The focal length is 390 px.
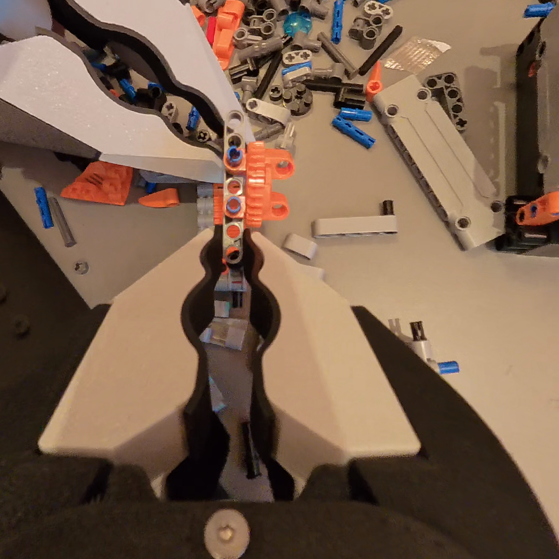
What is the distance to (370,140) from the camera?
20.0 cm

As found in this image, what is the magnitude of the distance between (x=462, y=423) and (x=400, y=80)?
188 millimetres

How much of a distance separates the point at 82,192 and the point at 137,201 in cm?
3.1

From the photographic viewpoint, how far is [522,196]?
184 millimetres

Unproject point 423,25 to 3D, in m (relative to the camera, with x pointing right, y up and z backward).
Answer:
(0.073, 0.134, -0.211)

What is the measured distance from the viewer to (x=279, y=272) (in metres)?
0.107

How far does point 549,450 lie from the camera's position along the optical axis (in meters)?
0.183

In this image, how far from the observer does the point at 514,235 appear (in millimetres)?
179

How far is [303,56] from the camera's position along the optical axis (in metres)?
0.210

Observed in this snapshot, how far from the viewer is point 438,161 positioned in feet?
0.633

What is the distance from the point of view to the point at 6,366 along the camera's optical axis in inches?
6.83

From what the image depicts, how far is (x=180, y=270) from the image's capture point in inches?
4.08

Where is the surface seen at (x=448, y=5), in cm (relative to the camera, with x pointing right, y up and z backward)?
(8.6, 14.5, -21.2)

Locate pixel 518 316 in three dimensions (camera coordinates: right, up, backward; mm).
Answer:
(105, -16, -190)
